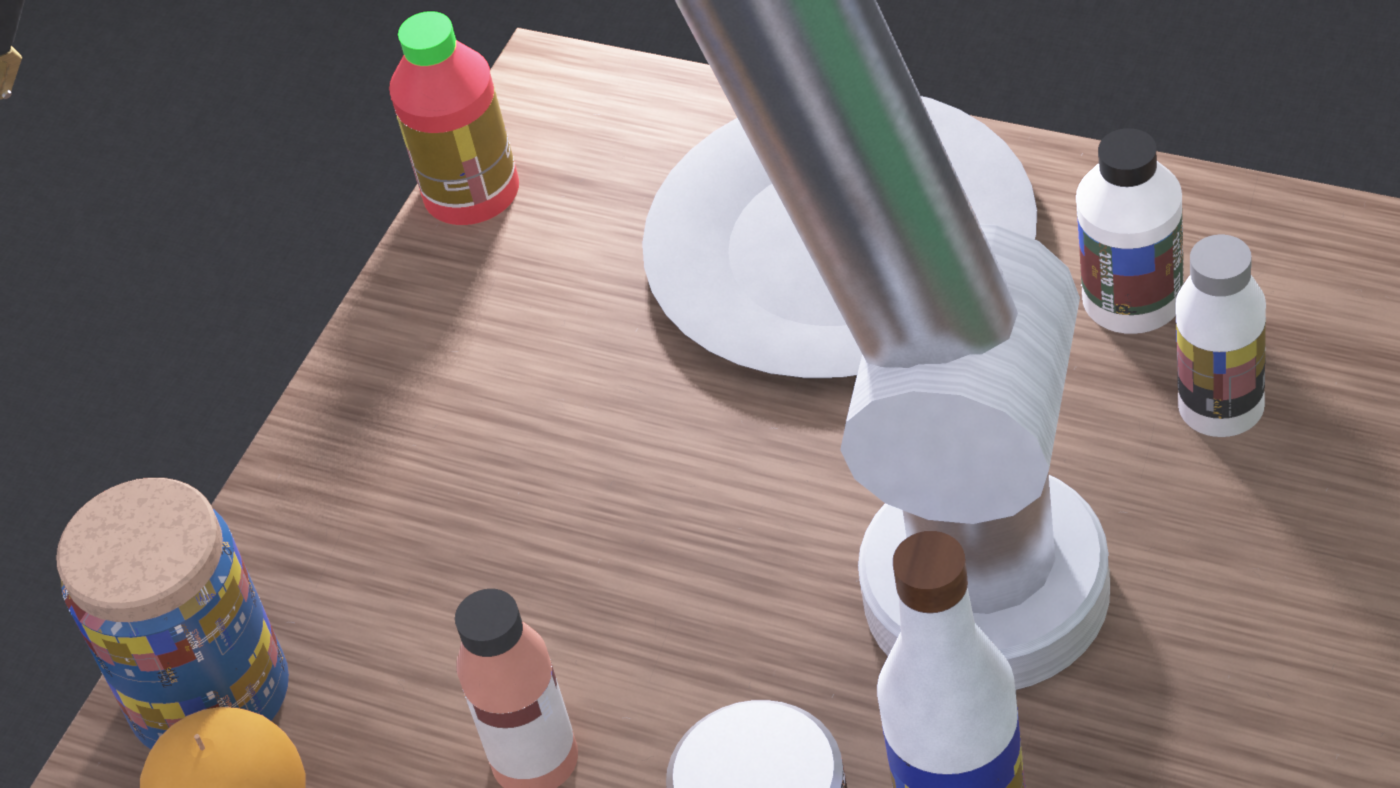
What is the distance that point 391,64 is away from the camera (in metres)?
3.167

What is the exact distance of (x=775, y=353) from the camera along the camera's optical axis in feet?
5.098

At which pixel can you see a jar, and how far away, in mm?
(168, 607), 1356 mm

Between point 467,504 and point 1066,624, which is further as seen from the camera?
point 467,504

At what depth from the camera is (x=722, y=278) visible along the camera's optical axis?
5.264ft

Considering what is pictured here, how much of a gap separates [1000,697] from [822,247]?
208mm

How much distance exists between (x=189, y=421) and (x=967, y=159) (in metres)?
1.411

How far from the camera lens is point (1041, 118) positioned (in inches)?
116.91

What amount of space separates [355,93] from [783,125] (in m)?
2.038

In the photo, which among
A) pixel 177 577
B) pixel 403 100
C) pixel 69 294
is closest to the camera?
pixel 177 577

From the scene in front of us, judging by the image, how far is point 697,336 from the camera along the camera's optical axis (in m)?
1.566

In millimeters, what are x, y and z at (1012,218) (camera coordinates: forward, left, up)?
(1593, -174, 98)

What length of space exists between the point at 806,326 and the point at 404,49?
0.893 ft

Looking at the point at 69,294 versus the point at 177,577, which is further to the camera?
the point at 69,294

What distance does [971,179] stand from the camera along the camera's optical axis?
162.1 centimetres

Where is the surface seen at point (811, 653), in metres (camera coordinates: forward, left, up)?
(1.438, -0.056, -0.131)

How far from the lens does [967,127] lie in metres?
1.642

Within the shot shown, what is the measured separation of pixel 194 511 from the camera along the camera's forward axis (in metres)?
1.380
